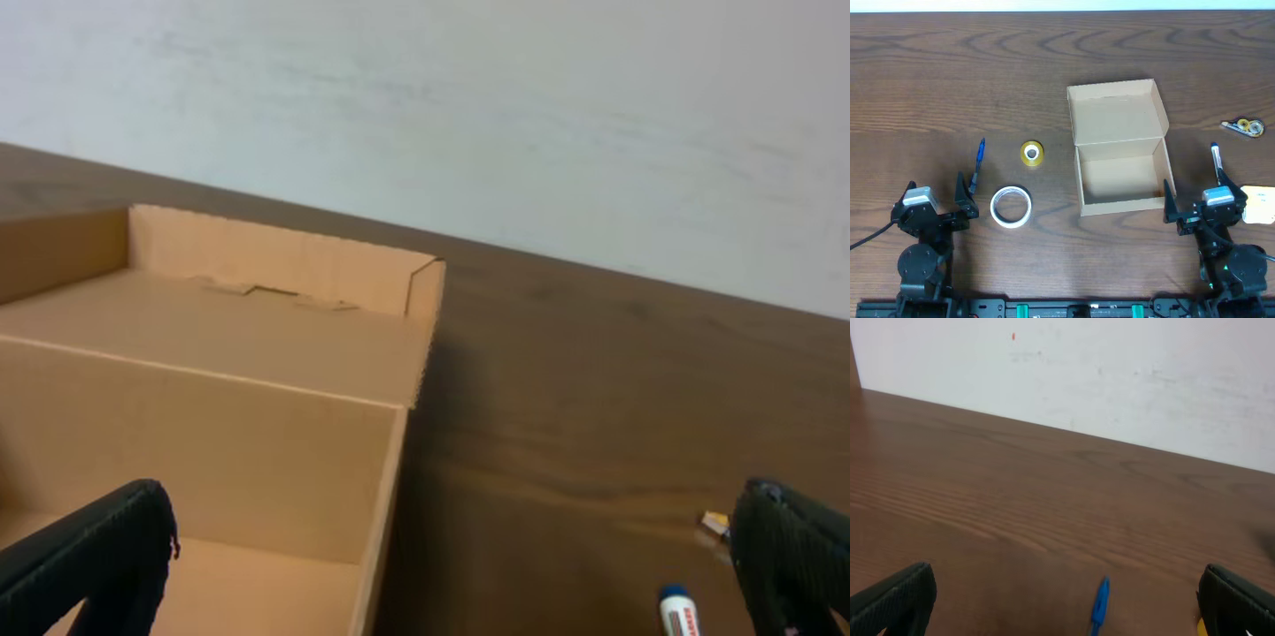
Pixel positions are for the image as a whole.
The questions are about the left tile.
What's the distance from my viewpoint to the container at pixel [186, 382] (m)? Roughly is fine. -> Approx. 0.23 m
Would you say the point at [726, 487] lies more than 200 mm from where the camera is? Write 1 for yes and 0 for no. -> 1
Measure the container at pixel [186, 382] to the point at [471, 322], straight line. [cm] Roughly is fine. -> Approx. 28 cm
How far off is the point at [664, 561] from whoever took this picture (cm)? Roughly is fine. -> Approx. 30 cm
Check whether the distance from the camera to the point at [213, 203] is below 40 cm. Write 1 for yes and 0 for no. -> 0
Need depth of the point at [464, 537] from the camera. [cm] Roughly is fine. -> Approx. 29 cm
